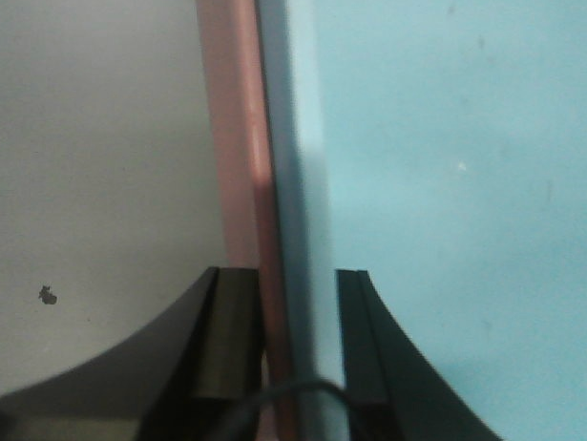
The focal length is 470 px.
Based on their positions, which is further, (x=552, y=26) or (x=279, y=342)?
(x=552, y=26)

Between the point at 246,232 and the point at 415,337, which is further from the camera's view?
the point at 415,337

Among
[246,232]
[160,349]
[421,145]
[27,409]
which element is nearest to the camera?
[27,409]

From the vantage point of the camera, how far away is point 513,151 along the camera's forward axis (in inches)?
7.99

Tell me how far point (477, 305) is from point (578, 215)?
0.200ft

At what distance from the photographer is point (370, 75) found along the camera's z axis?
195 millimetres

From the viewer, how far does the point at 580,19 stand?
0.20 meters

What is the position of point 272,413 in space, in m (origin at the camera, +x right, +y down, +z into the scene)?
(-0.005, 0.043, 0.106)

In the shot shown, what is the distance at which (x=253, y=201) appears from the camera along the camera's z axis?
10.8 centimetres

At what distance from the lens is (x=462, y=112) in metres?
0.20

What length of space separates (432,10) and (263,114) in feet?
0.42

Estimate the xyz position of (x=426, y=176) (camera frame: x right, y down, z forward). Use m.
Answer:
(0.056, -0.019, 0.199)

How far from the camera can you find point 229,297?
0.10 m

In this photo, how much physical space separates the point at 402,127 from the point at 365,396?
0.15 meters

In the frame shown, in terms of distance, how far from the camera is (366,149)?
0.20 m

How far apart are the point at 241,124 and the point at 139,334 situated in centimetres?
5.3

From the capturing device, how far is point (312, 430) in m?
0.09

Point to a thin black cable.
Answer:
[290,385]
